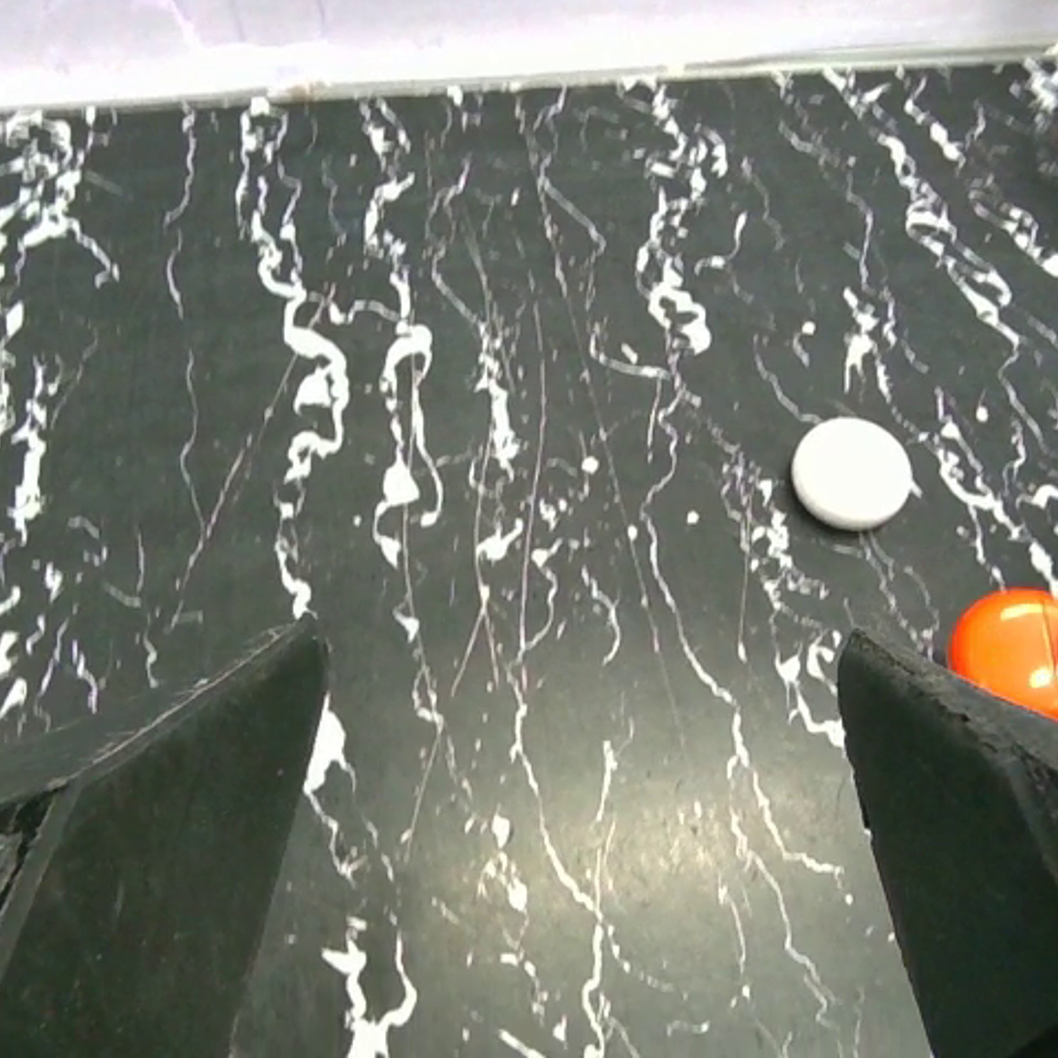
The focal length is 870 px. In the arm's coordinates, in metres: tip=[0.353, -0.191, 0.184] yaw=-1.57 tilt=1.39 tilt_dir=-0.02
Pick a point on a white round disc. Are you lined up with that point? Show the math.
White round disc: pixel (851, 472)
Spot straight below the gripper: (529, 834)
Offset right in the image ≈ 0.127 m
Offset up in the image ≈ 0.143 m
Image right, in the arm's axes = (cos(yaw), sin(yaw)) = (cos(-1.57), sin(-1.57)) = (0.001, -1.000)
Image up, in the arm's axes = (-sin(yaw), cos(yaw)) = (1.000, 0.001)
Move = offset right × image right + offset up × image up = 0.127 × (0.001, -1.000) + 0.143 × (1.000, 0.001) = (0.143, -0.127) m
New position = tip + move = (0.353, -0.191) + (0.143, -0.127) = (0.496, -0.318) m
Distance to move = √(0.143² + (-0.127)²) = 0.191 m
Lined up (within 0.02 m)? 0.191 ≥ 0.02, so no
